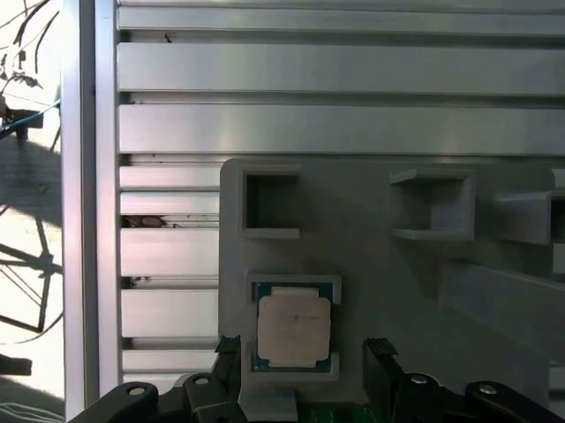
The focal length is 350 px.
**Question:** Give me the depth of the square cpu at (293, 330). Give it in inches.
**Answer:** ~8.1 inches

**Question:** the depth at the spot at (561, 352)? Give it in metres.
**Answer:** ~0.131 metres

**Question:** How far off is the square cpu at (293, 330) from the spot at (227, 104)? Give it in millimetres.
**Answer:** ~147 millimetres

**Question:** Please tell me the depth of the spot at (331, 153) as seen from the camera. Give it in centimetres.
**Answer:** ~22.7 centimetres

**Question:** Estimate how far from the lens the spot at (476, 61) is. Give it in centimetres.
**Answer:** ~22.8 centimetres

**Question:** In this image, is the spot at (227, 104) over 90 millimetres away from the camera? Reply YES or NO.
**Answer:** YES

